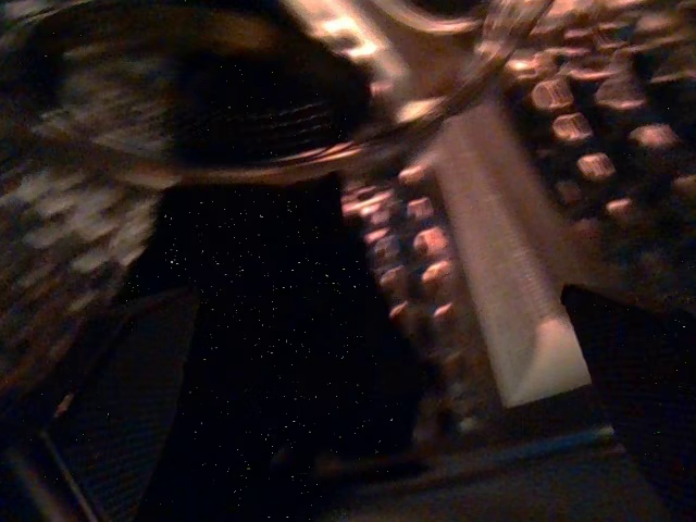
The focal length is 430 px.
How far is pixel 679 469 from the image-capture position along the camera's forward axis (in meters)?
0.074

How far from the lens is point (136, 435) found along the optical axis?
0.249ft

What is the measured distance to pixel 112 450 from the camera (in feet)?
0.223
